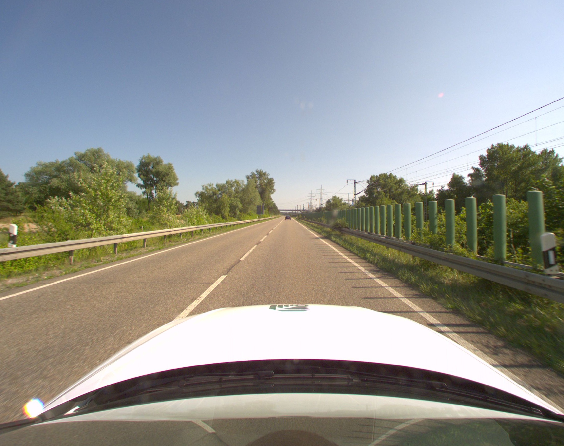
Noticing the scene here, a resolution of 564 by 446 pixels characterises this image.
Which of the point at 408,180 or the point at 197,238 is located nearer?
the point at 197,238

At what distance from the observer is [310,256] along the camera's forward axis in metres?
8.88

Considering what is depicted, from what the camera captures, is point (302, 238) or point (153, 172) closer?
point (302, 238)

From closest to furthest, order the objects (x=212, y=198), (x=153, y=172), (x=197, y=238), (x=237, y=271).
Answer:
(x=237, y=271) → (x=197, y=238) → (x=212, y=198) → (x=153, y=172)

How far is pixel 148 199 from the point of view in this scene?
2865 inches

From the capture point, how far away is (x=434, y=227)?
21.0 feet

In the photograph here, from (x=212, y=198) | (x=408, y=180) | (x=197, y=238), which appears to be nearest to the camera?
(x=197, y=238)

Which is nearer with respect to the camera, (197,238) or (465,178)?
(197,238)

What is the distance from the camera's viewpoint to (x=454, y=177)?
68.3m

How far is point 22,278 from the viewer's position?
655cm

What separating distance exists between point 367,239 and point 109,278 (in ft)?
30.6

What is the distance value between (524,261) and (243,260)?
22.4 feet

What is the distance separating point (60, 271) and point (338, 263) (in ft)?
27.4

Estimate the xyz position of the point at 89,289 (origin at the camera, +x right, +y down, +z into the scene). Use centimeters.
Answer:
(-405, 136, 516)

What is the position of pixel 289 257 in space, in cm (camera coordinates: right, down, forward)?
(27, 122, 857)

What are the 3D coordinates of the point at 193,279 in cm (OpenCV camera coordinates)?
(-214, 135, 588)

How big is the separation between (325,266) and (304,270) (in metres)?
0.85

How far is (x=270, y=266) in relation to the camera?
7.18m

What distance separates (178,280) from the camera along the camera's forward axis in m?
5.71

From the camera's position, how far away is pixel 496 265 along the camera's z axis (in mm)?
4464

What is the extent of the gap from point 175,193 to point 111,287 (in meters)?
14.5

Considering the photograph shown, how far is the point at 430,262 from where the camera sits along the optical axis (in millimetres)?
6330

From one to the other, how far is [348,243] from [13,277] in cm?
1141
